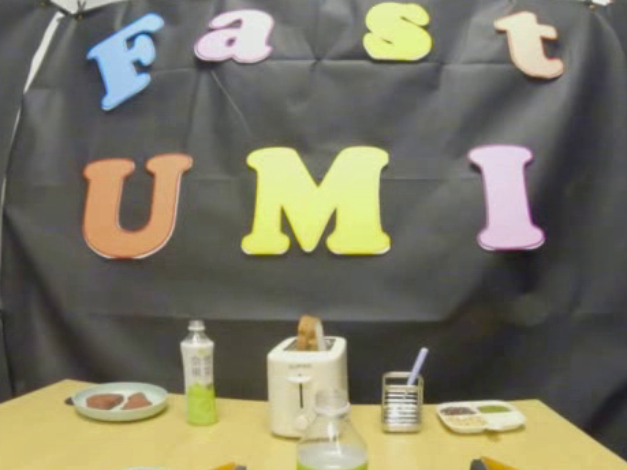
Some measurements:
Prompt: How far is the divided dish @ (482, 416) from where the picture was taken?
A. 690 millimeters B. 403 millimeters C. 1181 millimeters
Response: A.

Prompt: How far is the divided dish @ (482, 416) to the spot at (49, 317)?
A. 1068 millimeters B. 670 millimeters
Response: A.

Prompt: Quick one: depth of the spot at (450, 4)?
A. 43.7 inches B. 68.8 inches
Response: A.

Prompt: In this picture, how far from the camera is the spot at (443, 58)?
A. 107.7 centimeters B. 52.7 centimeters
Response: A.

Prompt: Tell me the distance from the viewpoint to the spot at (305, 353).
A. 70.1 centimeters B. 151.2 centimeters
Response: A.

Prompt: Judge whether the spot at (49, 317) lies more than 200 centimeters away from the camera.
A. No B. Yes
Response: A.

